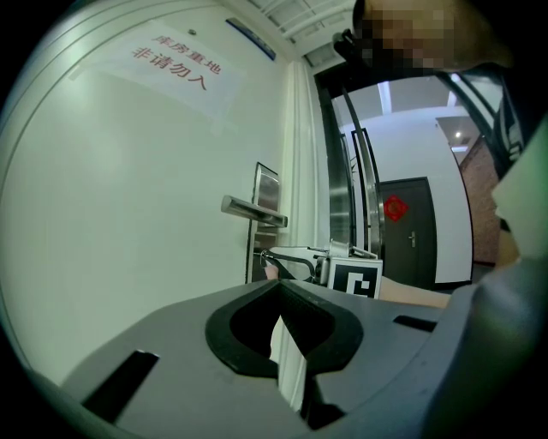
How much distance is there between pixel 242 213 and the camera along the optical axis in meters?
0.165

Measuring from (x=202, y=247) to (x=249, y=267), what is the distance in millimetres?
98

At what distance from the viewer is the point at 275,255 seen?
0.231m

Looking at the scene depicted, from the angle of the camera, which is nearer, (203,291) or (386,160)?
(203,291)

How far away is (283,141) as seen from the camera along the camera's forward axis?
35.2cm

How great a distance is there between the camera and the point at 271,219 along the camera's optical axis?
20.8cm

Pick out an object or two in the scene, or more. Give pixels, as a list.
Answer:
- dark door (409, 227)

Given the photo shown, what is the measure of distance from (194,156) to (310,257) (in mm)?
249

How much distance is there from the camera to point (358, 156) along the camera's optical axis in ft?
5.011

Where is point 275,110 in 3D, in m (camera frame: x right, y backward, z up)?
(0.001, -0.337, 0.341)

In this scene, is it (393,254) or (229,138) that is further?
(393,254)

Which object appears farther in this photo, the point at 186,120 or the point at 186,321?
the point at 186,120

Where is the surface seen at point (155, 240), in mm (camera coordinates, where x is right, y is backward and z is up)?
(-157, -132, -29)

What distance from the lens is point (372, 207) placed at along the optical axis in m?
0.480

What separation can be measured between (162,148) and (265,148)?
8.71 inches

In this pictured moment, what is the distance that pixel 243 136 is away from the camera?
9.78 inches

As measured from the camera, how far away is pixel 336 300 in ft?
0.229

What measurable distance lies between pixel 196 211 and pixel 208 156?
96 millimetres
